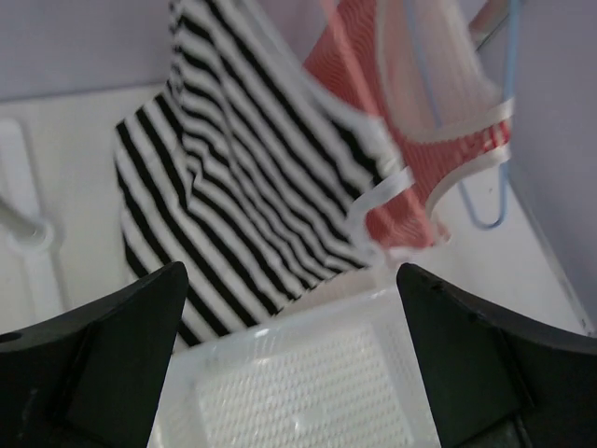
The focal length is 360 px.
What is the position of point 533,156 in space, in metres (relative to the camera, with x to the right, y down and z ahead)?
(0.484, -0.148, 0.747)

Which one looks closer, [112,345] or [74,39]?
[112,345]

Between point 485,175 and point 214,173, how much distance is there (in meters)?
0.533

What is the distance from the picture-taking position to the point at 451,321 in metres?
0.102

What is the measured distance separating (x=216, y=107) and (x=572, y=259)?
2.417ft

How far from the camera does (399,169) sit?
0.786 feet

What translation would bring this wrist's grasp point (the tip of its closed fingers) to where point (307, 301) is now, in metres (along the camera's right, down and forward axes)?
(0.013, 0.093, 0.399)

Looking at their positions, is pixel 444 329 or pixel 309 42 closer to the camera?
pixel 444 329

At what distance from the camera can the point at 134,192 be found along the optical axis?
21.46 inches

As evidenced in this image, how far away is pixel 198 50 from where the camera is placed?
35.7 cm

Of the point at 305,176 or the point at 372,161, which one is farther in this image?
the point at 305,176

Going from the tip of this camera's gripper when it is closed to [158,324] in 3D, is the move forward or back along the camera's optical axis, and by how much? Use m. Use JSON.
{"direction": "back", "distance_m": 0.031}

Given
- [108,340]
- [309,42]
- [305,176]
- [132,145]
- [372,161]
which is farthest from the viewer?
[309,42]

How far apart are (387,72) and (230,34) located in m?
0.190

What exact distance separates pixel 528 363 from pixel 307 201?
297mm

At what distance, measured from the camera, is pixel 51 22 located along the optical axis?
0.456 meters

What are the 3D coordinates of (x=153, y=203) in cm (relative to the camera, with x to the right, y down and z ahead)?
(-22.1, -3.7, 54.7)

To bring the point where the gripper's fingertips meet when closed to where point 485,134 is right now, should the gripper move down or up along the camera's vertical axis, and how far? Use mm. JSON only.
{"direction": "up", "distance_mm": 94}

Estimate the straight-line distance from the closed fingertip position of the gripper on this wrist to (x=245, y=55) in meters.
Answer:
0.229

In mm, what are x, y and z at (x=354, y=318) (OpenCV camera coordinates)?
(78, 129, 513)

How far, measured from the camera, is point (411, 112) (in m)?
0.379

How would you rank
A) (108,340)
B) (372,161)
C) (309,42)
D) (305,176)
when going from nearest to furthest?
1. (108,340)
2. (372,161)
3. (305,176)
4. (309,42)

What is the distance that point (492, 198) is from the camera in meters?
0.701

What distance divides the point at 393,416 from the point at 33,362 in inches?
21.74

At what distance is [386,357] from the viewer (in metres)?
0.543

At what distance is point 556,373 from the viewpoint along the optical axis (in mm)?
61

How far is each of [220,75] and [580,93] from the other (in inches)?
25.48
